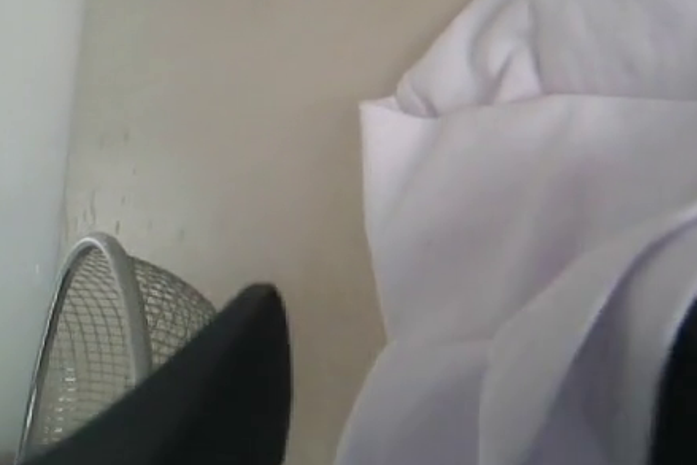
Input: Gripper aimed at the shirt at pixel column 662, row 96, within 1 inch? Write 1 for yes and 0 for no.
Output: 0
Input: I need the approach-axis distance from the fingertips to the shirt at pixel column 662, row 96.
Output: 0.073 meters in the pointing direction.
